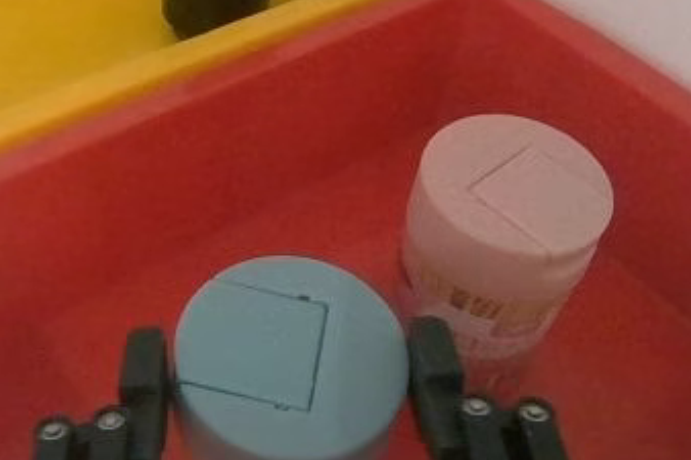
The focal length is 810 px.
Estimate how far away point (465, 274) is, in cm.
19.7
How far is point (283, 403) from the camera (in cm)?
16.2
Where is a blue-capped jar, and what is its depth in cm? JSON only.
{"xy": [291, 373], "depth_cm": 16.6}
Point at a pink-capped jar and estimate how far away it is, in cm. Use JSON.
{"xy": [505, 223], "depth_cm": 19.3}
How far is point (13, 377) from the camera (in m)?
0.24
